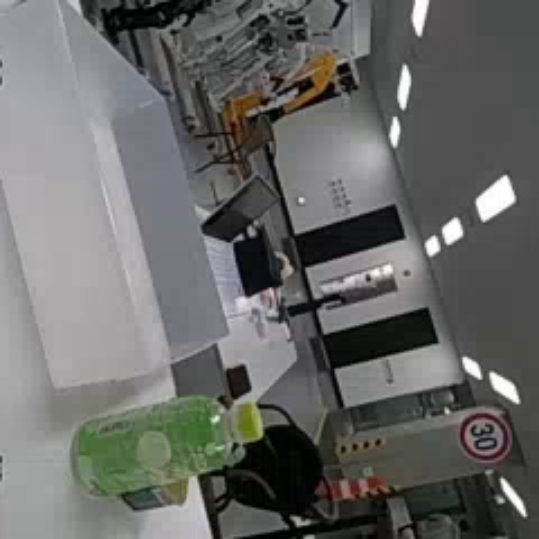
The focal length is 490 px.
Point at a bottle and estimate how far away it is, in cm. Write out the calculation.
Position in the image: (142, 448)
Endpoints: (71, 466), (261, 419)
Apparent size = √((261 - 71)² + (466 - 419)²) = 196 px
Actual size ≈ 15.9 cm
Depth = focal length × actual size / apparent size = 490 × 15.9 / 196 = 39.8 cm
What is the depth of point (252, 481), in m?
1.713
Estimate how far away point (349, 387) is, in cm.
872.3
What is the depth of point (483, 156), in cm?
509.7
